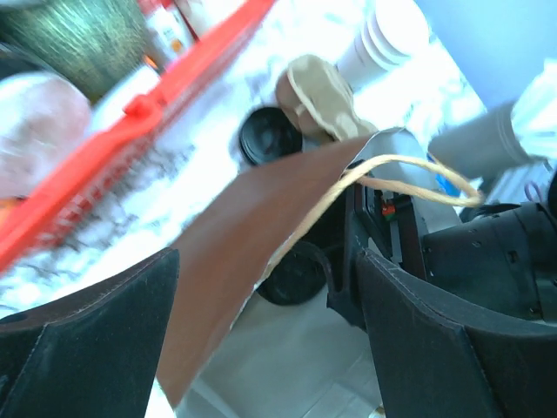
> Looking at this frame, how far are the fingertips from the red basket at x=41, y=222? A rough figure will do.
about 120 mm
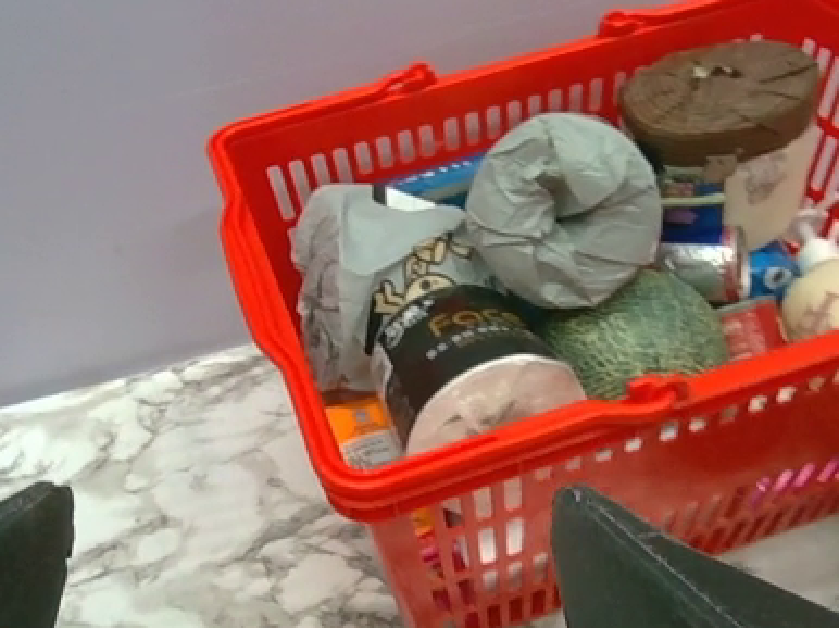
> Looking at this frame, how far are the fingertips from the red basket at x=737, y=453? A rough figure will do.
about 359 mm
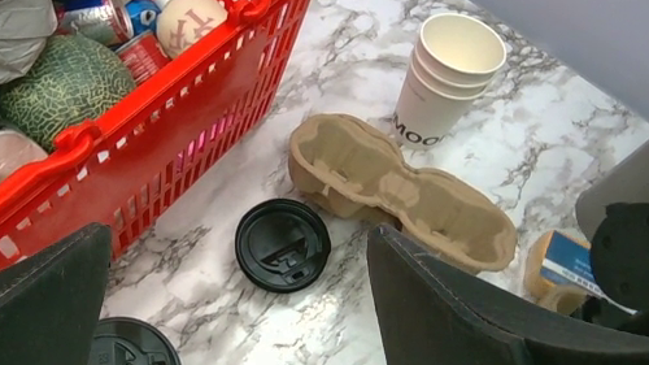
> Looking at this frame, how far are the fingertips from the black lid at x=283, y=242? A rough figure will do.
about 362 mm
